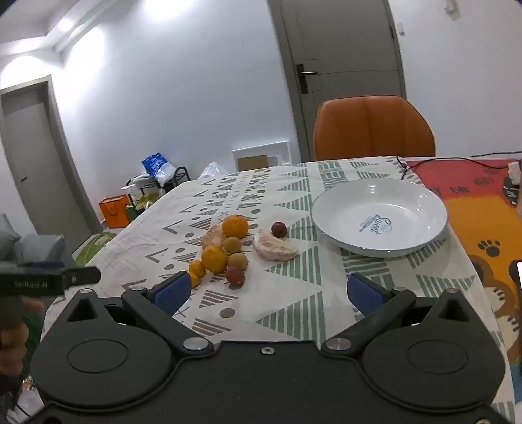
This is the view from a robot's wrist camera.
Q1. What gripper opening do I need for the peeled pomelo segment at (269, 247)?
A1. about 3.6 centimetres

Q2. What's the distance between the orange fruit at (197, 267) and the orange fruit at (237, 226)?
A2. about 9.8 centimetres

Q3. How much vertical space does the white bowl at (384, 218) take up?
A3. about 3.6 centimetres

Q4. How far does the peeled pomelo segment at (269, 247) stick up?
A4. about 1.7 centimetres

